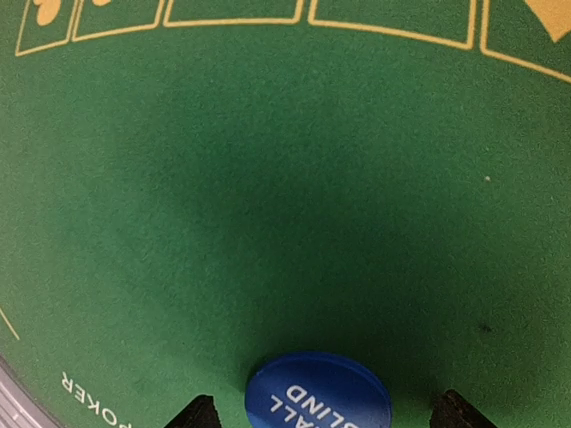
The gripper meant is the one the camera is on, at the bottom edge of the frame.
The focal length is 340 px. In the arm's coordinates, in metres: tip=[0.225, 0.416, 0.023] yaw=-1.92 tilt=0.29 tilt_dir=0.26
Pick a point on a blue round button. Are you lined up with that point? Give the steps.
Blue round button: at (318, 407)
Spot straight below the gripper: (328, 404)
Offset right in the image ≈ -0.002 m
Offset up in the image ≈ -0.002 m
Image right, in the arm's axes = (cos(yaw), sin(yaw)) = (cos(-1.92), sin(-1.92)) = (-0.342, -0.940)
Image up, in the arm's axes = (-sin(yaw), cos(yaw)) = (0.940, -0.342)
Move = offset right · image right + offset up · image up = -0.002 · (-0.342, -0.940) + (-0.002) · (0.940, -0.342) = (-0.001, 0.003) m
New position = tip + move = (0.225, 0.416) + (-0.001, 0.003) = (0.224, 0.419) m
Length of the move = √((-0.001)² + 0.003²) = 0.003 m
Lined up (within 0.02 m)? 0.003 < 0.02, so yes
